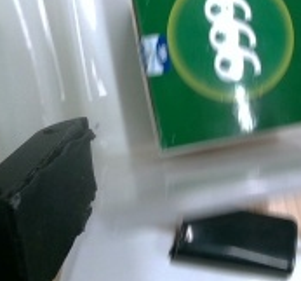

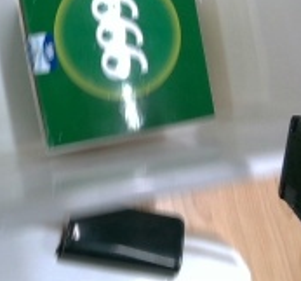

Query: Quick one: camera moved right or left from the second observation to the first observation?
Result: Left.
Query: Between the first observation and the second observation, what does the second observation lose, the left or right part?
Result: Left.
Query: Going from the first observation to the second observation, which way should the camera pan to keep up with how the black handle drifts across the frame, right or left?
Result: Left.
